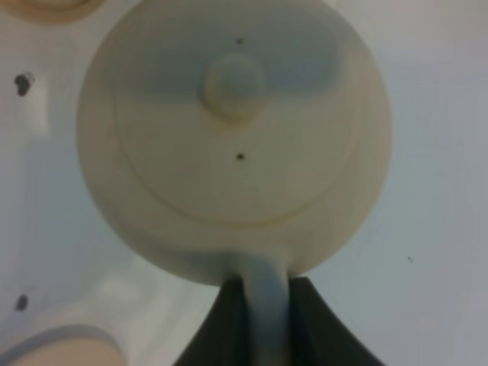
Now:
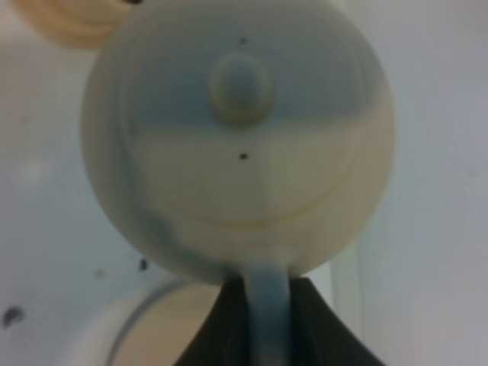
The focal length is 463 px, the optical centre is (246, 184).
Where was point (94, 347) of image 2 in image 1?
out of view
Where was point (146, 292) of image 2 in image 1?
[19, 340]
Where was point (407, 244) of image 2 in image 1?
hidden
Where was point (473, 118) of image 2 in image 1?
[425, 210]
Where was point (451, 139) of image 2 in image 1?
[398, 226]
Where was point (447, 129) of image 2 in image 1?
[397, 214]
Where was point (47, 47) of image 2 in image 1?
out of view
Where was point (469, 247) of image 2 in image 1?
[391, 341]
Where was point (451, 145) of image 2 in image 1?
[397, 232]
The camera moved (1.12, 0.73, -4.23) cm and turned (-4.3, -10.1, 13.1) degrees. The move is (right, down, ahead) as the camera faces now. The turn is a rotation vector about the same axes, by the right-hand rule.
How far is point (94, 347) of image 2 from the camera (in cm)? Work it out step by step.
In image 1: out of view, so can't triangulate
Depth ≈ 24.5 cm
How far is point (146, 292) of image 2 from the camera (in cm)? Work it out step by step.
In image 1: (19, 340)
Lens distortion: small
Corrected for the turn = (19, 340) rotated by (4.3, 10.1, -13.1) degrees = (150, 329)
Shift in y = 329 - 292 = 37 px
Pixels from centre = 329 - 184 = 145 px
Depth = (focal length · move down - pixels from centre · move ahead) / shift = (463 · 0.73 - 145 · (-4.23)) / 37 = (337.99 - (-613.35)) / 37 = 951.34 / 37 = 25.7 cm
